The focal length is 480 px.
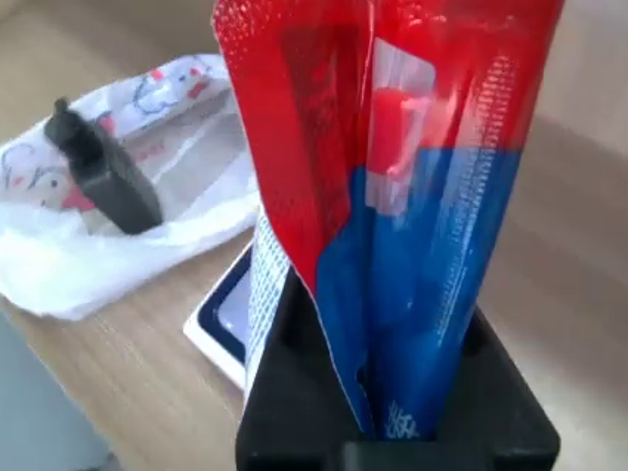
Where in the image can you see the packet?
(401, 194)

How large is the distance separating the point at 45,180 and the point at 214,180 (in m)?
0.169

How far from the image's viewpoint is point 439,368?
6.5cm

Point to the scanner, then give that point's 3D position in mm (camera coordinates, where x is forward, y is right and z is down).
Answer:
(228, 315), at (359, -63, 59)

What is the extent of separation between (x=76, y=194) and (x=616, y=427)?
52.6cm

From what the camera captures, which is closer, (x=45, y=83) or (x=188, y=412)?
(x=188, y=412)

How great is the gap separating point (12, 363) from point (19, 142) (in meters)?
1.050

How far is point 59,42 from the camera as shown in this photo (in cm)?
63.8

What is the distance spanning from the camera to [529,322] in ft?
1.247

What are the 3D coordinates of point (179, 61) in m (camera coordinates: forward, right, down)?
(0.491, -0.136, -0.178)

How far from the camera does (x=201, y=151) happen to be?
508mm

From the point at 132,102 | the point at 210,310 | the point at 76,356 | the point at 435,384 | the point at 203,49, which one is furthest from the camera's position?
the point at 203,49

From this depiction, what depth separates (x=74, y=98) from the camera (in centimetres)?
58.2

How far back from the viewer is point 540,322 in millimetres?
379

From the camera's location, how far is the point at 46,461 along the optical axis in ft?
3.707

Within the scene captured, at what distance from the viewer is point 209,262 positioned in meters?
0.451

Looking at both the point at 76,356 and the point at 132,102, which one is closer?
the point at 76,356

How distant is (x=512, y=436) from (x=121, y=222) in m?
0.433

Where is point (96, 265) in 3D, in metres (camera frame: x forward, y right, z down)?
(0.398, -0.178, 0.024)
